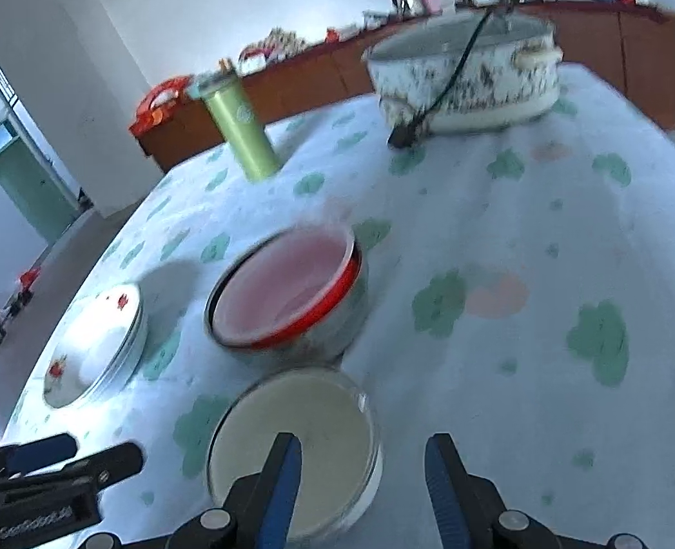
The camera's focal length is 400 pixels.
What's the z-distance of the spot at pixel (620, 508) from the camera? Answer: 141 mm
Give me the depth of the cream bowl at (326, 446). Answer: 204 mm
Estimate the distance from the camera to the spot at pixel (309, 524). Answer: 165 mm
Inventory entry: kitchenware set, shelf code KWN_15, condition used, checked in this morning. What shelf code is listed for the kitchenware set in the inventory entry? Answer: KWN_15
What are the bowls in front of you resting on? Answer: A table with a patterned tablecloth
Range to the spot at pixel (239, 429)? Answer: 229 mm
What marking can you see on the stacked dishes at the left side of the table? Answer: They have small red floral designs near the rim.
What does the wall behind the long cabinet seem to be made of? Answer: It looks like plain painted plaster.
